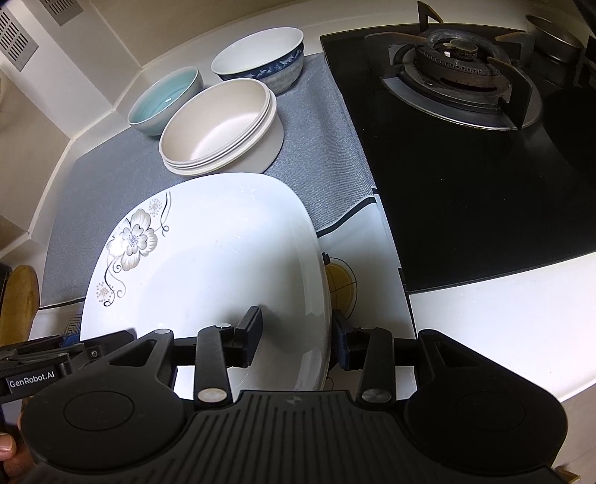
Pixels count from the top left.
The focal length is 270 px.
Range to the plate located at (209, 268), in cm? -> 18.5
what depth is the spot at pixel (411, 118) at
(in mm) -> 228
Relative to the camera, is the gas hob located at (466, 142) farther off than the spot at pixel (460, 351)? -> yes
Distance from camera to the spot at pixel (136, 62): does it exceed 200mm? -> yes
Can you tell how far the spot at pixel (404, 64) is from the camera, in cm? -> 25.0
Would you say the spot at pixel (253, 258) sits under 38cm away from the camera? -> yes
